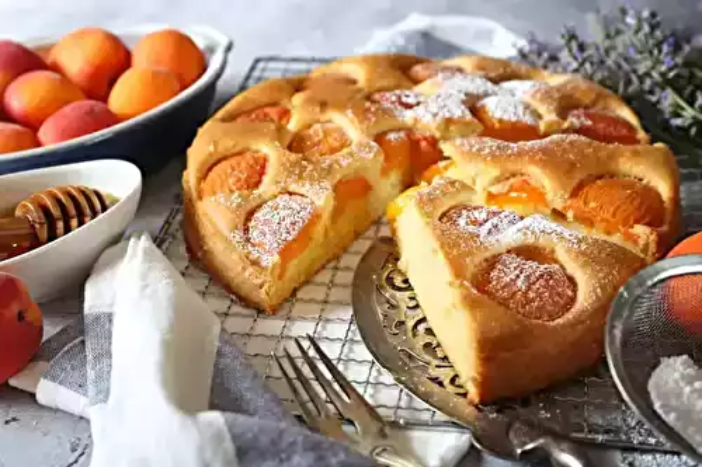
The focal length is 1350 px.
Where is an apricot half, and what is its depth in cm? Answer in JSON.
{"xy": [603, 126], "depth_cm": 71.1}
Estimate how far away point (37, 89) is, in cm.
73.1
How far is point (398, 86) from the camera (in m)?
0.75
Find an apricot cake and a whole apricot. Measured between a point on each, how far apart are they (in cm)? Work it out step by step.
Apricot cake: at (376, 152), depth: about 69.9 cm
Whole apricot: at (90, 59), depth: about 76.2 cm
Gap across the image: about 17.0 cm
Depth gap = 76.2 - 69.9 = 6.3 cm
Straight-line distance = sqrt(gap across the image^2 + depth gap^2) = sqrt(17.0^2 + 6.3^2) = 18.1 cm
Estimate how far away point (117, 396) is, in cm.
56.0
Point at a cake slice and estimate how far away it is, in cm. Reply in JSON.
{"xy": [507, 289], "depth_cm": 59.8}
